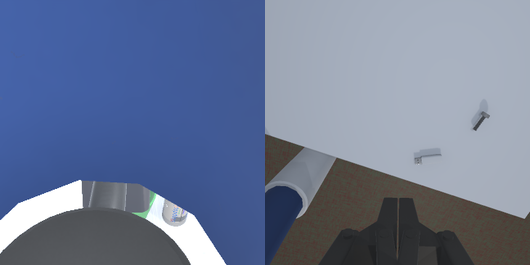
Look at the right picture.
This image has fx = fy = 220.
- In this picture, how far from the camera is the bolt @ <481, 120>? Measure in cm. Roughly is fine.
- 38cm
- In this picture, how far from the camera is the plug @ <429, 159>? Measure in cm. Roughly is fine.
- 40cm
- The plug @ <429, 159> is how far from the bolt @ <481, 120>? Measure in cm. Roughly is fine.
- 12cm
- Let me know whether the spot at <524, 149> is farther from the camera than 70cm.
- nope
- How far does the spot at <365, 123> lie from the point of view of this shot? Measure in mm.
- 389mm
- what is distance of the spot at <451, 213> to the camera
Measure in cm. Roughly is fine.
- 134cm
